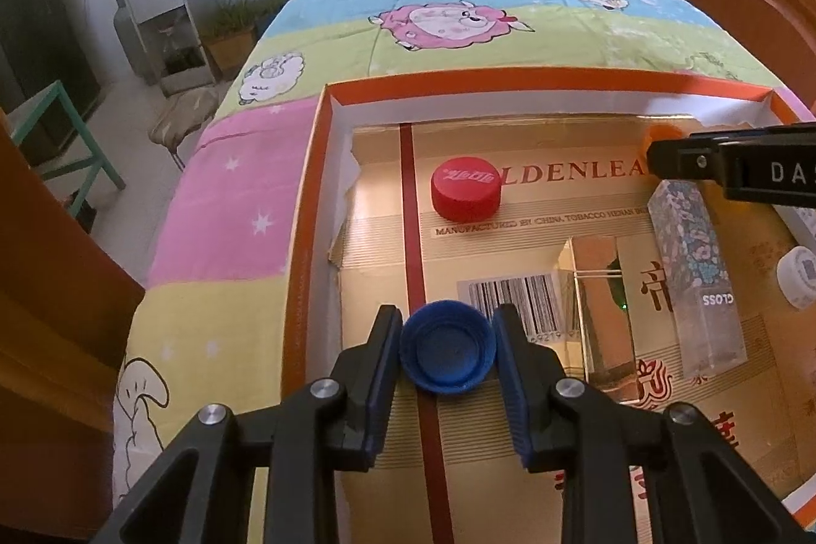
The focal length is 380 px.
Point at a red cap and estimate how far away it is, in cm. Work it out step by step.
Pixel: (465, 188)
Endpoints: (430, 189), (501, 189)
Size in pixels = 501 - 430 = 71 px
Actual size: about 2.9 cm
Distance = focal length * actual size / size in pixels = 380 * 2.9 / 71 = 15.5 cm
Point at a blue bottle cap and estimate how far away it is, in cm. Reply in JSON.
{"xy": [448, 353], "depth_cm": 11.0}
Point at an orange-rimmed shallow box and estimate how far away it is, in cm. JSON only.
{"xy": [306, 219], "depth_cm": 13.0}
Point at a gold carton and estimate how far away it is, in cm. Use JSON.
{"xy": [597, 306], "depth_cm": 11.3}
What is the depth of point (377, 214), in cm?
16.0
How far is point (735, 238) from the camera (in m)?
0.147
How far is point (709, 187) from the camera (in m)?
0.166
